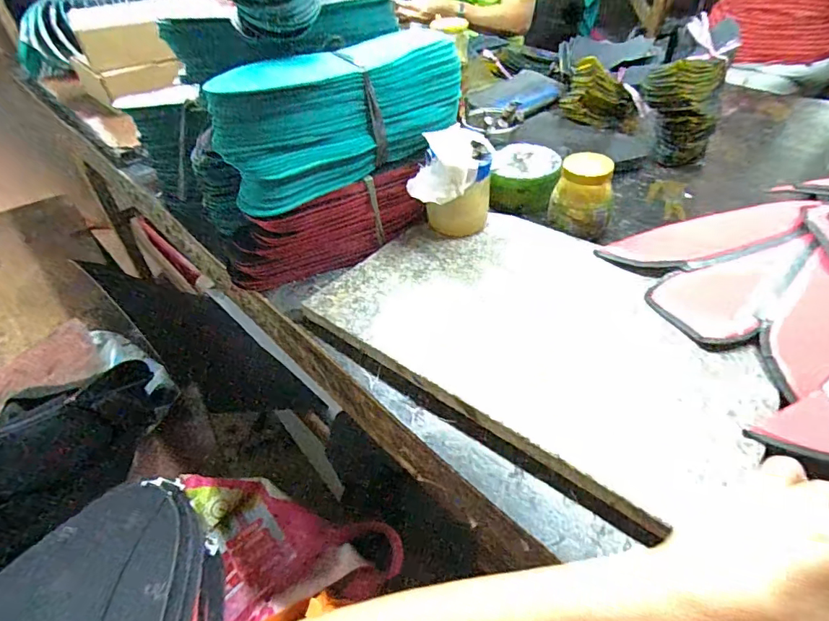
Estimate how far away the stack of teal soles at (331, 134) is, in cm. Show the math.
Endpoints: (214, 150), (460, 68)
Actual size ~ 28.9 cm
Apparent size = sqrt((460 - 214)**2 + (150 - 68)**2) = 259 px
Focal length ~ 480 px
Depth = focal length * actual size / apparent size = 480 * 28.9 / 259 = 53.6 cm
